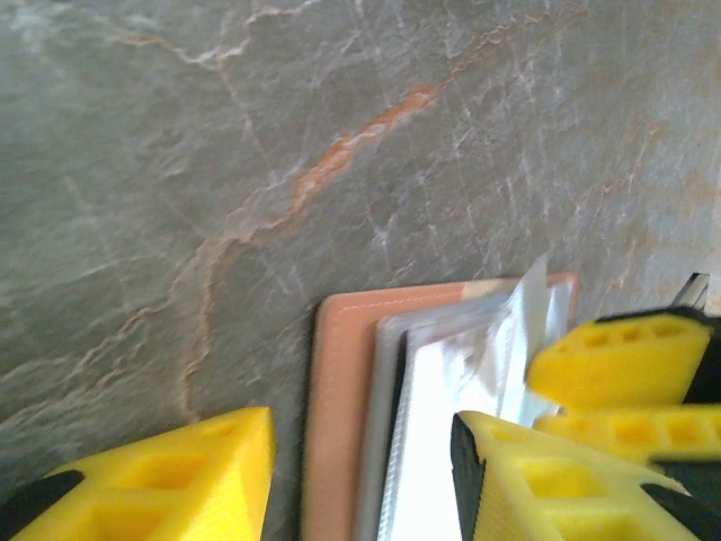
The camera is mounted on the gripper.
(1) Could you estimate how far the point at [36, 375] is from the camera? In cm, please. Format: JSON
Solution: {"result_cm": 6.6}
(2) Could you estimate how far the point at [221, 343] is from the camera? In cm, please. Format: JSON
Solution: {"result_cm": 8.7}
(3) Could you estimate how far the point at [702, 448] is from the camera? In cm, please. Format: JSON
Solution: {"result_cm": 11.9}
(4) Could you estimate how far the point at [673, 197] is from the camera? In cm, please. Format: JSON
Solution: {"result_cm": 34.8}
